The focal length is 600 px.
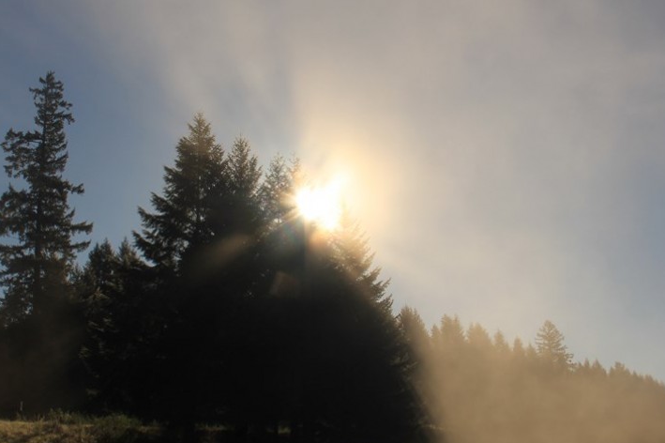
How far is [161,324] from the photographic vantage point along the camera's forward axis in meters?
23.9

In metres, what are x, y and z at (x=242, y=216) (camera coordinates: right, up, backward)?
(-3.85, 0.21, -25.56)

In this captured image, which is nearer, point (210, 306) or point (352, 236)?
point (210, 306)

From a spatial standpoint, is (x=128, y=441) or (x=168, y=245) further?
(x=168, y=245)

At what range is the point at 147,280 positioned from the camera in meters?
24.5

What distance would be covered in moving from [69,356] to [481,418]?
45.3m

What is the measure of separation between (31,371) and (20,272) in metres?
6.69

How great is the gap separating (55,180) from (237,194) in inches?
656

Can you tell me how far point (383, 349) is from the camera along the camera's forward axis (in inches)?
1079

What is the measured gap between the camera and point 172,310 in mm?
23420

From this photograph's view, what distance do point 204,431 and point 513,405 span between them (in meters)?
59.1

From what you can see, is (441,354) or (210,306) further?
(441,354)

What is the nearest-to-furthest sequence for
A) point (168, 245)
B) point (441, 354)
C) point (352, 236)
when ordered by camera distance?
1. point (168, 245)
2. point (352, 236)
3. point (441, 354)

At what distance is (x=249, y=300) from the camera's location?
81.9ft

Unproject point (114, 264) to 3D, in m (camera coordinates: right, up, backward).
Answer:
(-9.35, -1.84, -25.48)

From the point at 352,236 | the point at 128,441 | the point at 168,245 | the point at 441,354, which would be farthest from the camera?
the point at 441,354

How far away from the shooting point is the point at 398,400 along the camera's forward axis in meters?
27.1

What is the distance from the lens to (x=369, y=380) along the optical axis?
2656 cm

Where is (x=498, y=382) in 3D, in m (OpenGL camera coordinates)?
(21.90, -21.30, -80.22)

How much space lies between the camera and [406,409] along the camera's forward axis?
27378 millimetres

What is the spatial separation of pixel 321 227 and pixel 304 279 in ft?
9.95

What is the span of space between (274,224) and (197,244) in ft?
15.8

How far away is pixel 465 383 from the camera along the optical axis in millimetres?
73071
